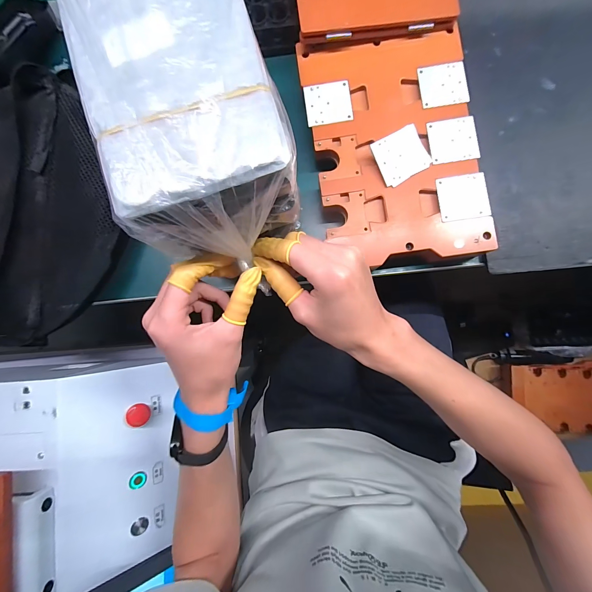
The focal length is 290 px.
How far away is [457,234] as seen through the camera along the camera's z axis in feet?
0.93

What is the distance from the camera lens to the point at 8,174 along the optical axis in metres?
0.31

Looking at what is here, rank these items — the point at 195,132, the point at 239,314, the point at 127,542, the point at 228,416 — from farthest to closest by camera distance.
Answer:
the point at 127,542 > the point at 228,416 > the point at 239,314 > the point at 195,132

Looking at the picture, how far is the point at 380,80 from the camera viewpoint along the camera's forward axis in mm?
299

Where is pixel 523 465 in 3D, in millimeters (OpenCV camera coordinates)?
(215, 159, 269)

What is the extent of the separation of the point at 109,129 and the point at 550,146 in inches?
16.30

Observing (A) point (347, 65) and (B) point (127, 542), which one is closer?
(A) point (347, 65)

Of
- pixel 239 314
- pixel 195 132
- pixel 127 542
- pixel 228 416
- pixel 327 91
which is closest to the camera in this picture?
pixel 195 132

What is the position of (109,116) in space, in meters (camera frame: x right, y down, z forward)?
(-0.104, -0.100, 0.159)

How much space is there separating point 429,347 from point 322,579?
0.23m

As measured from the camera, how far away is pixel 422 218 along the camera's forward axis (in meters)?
0.29

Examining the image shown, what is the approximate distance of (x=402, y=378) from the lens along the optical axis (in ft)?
0.85

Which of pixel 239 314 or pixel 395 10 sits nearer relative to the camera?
pixel 239 314

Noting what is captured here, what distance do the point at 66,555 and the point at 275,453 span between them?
26.6 cm

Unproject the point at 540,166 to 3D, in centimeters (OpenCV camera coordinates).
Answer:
(26.5, -14.0, 31.0)

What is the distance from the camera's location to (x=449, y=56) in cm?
29.5

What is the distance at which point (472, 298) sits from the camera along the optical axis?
790 mm

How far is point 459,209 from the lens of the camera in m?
0.28

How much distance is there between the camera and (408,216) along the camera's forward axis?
28.9 cm

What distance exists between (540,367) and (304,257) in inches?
34.31

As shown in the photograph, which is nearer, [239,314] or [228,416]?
[239,314]

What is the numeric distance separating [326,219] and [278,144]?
0.18 metres

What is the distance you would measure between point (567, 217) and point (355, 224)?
0.23 meters
